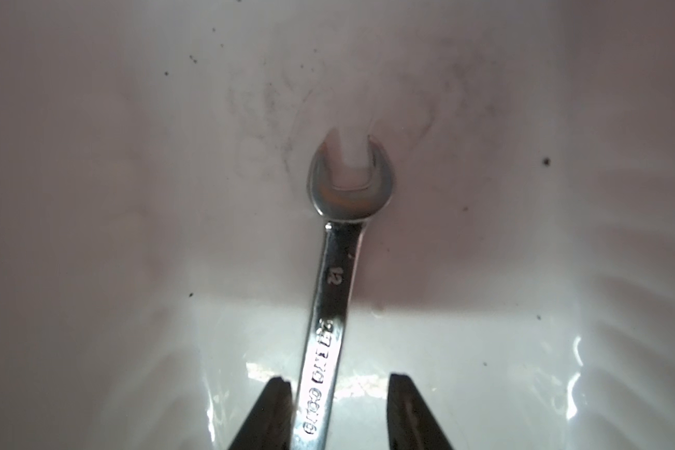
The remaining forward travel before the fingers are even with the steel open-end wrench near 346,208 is 0.039 m.
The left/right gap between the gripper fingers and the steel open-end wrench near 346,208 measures 0.003 m to the right.
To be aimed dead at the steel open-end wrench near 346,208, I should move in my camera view up.
